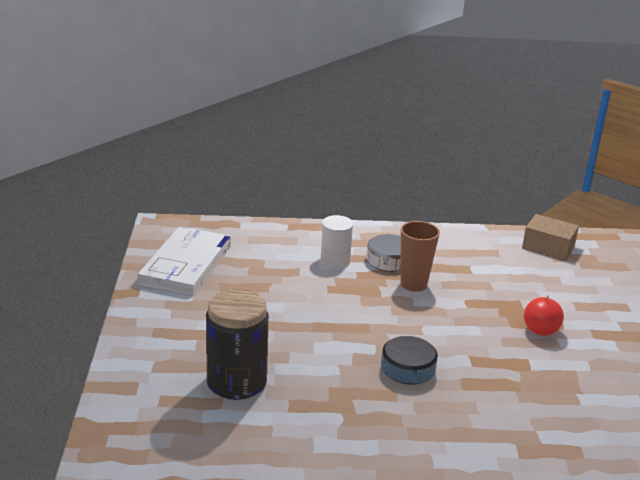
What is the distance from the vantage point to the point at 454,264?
1.717m

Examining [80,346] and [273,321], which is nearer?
[273,321]

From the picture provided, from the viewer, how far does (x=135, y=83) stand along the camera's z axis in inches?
173.34

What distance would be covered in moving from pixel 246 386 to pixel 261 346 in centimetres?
6.5

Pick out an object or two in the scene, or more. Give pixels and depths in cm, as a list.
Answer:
- box [184, 261]: 163.3 cm
- cylinder [336, 242]: 165.4 cm

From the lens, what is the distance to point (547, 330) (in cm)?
150.4

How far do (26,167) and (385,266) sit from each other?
2813 millimetres

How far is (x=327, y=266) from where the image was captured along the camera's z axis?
168.3 cm

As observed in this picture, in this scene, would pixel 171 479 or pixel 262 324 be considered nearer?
pixel 171 479

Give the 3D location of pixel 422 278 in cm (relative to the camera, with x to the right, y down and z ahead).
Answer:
(17.8, 6.7, 161.5)

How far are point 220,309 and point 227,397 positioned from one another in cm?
13.7

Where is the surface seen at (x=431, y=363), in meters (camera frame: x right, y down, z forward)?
(0.168, 0.186, 1.397)

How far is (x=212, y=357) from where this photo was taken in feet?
4.343

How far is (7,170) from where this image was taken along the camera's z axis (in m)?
4.010

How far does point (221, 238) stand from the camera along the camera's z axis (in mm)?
1710

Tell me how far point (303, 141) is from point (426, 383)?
3193 millimetres

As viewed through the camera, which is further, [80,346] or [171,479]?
[80,346]

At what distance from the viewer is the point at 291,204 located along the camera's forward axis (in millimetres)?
3934
